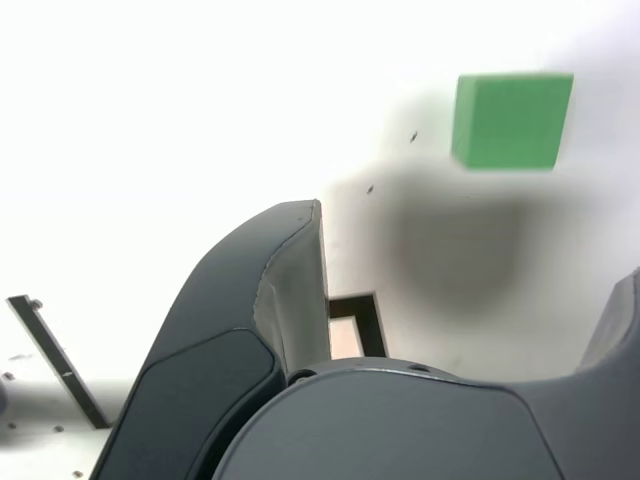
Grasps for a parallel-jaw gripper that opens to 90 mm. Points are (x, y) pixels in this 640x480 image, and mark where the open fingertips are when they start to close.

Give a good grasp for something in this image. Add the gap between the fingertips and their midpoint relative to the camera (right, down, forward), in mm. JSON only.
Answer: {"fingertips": [[421, 120], [576, 110]], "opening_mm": 74, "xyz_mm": [91, -63, 196]}

